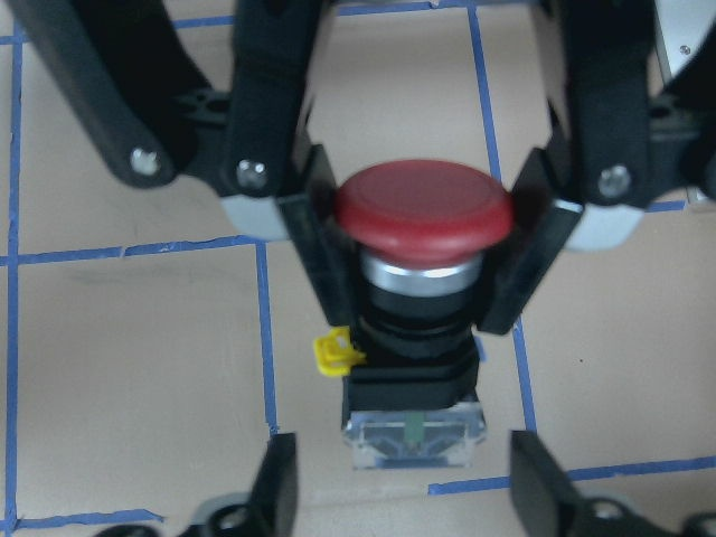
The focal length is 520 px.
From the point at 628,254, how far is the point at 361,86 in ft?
1.022

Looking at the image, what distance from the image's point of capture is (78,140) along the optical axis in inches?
20.38

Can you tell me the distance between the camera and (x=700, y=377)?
495mm

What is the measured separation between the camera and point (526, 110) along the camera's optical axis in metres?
0.528

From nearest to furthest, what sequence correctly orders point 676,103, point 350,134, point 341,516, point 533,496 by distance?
point 676,103, point 533,496, point 341,516, point 350,134

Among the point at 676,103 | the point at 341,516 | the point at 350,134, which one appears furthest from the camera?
the point at 350,134

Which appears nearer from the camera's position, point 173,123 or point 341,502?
point 173,123

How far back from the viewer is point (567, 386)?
0.492 meters

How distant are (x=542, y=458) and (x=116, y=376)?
1.490ft

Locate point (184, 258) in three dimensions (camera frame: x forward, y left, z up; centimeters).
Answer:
(50.3, 17.5, 1.0)

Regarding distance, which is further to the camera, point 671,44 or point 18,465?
point 671,44

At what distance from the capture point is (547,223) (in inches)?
4.22

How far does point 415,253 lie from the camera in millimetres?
113

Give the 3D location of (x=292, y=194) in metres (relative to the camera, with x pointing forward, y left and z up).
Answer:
(0.106, 0.015, 0.015)

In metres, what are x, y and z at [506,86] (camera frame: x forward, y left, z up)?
(0.532, -0.142, 0.186)

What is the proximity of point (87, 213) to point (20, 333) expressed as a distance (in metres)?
0.129

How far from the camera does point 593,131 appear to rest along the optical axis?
0.095 m

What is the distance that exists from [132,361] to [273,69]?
1.532ft

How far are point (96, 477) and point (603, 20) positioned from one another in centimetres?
53.2

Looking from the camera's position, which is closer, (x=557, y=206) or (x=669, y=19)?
(x=557, y=206)

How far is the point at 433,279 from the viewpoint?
12.0cm

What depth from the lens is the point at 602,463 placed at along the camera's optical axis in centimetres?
48.2

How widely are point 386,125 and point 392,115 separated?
0.012 metres
